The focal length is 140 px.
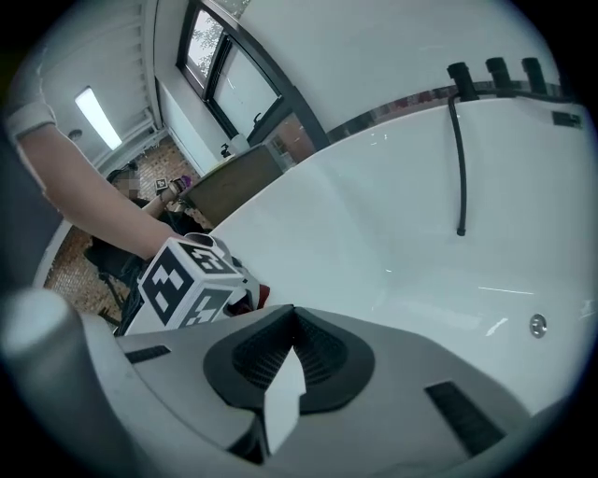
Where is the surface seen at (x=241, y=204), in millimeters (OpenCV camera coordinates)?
(-255, -150, 628)

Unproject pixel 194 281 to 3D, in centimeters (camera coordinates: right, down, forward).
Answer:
(-7.3, 3.2, 8.7)

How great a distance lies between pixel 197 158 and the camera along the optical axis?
1.67m

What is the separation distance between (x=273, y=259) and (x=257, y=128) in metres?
1.30

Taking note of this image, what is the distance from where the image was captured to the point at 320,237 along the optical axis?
0.38 metres

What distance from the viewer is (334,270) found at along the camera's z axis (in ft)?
1.23

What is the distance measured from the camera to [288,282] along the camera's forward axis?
1.060 feet

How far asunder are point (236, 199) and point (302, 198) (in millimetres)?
381

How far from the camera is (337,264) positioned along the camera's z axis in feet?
1.24

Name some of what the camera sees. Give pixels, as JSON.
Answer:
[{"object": "window", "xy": [220, 61]}, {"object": "black hose", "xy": [457, 140]}]

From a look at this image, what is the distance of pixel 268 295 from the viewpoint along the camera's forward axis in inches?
11.18

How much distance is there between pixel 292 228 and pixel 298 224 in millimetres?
19

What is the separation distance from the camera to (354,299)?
1.227 feet

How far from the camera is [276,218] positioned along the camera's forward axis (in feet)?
1.09

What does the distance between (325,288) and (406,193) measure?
32.0cm

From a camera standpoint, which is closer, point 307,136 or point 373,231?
point 373,231

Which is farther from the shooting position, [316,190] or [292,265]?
[316,190]
